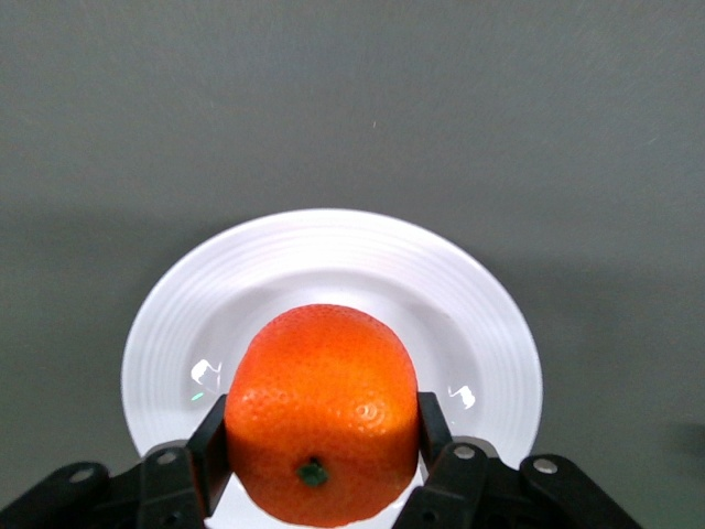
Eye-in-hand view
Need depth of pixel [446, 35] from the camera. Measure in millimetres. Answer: It's about 200 millimetres away.
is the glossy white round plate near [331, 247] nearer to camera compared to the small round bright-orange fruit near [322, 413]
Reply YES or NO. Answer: NO
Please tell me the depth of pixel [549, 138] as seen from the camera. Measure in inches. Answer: About 8.4 inches.
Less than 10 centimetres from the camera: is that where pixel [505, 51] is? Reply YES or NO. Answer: NO
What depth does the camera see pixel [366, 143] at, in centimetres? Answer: 21.6 centimetres from the camera.
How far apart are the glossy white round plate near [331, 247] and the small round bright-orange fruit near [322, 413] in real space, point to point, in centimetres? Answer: Looks like 9.8 centimetres.
